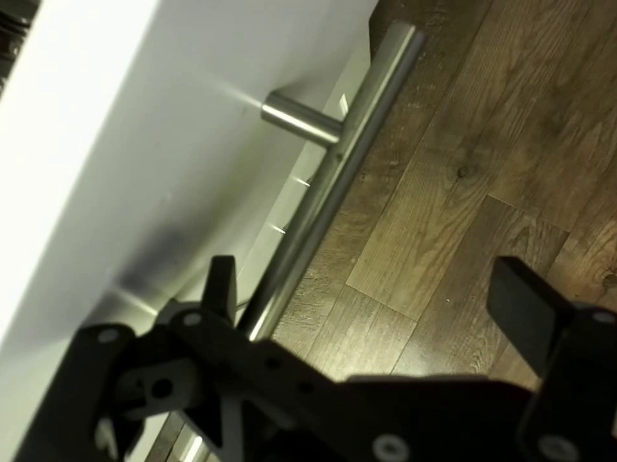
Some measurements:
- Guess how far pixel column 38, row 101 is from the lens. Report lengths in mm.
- 82 mm from the camera.
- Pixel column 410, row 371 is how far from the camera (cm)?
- Depth: 89.8 cm.
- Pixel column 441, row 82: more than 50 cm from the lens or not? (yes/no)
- Yes.
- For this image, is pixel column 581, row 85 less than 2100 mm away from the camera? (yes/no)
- Yes.
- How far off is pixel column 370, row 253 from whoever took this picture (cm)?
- Roughly 91.3 cm.
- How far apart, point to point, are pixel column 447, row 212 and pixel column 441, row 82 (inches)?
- Around 9.5 in.
